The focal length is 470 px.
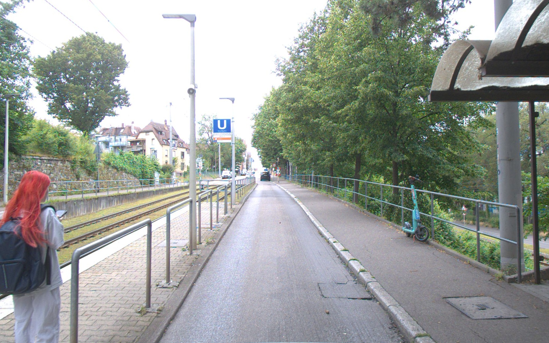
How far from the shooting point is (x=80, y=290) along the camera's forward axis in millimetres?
3072

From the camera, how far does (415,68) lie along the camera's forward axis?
13.6 metres

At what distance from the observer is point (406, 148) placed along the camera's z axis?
1450 cm

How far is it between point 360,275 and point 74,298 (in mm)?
4695

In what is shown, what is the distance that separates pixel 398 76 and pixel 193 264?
30.0 ft

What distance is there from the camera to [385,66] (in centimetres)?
1376

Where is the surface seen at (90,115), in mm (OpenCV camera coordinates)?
(-18123, -5289, 46126)

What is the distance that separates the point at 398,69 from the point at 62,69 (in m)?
38.9

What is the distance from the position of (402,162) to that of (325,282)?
889 cm

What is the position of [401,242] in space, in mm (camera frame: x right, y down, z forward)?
(2526, 1346, 9317)

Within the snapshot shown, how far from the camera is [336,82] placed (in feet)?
47.0

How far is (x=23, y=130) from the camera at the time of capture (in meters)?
24.1

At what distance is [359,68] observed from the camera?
46.0 ft

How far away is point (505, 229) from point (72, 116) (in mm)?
44769

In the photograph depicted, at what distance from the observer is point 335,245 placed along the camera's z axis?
30.9ft

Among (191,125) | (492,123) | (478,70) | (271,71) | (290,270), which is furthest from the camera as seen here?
(271,71)

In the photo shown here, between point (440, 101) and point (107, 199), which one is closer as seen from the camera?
point (440, 101)

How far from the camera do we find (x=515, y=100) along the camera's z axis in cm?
587

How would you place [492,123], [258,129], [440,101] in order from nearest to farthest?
[440,101], [492,123], [258,129]

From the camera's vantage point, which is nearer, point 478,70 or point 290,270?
point 478,70

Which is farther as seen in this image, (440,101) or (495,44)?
(440,101)

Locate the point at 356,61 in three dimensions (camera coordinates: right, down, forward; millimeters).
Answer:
(2427, -3101, 13844)

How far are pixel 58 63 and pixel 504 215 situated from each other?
146ft
